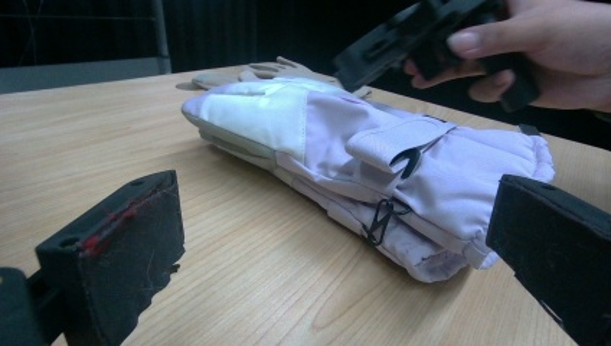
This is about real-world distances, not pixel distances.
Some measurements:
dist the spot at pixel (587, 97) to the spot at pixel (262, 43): 149.3 centimetres
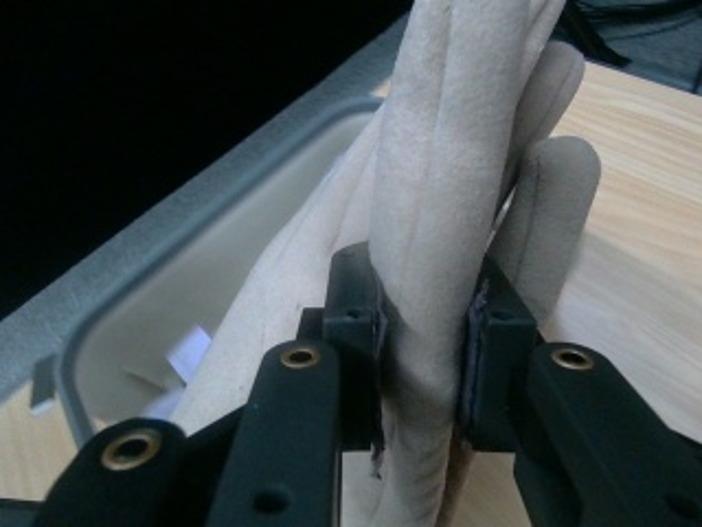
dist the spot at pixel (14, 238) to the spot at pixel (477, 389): 127.7 centimetres
